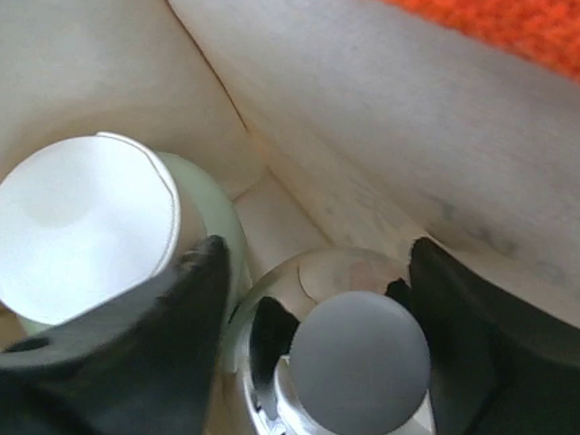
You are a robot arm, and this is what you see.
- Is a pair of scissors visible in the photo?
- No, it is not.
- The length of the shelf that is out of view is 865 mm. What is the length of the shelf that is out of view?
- 865 mm
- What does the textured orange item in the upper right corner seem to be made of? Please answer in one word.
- Yarn
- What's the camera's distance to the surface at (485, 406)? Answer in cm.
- about 8.2 cm
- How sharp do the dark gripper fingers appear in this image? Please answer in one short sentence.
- The dark gripper fingers appear blurred and out of focus.
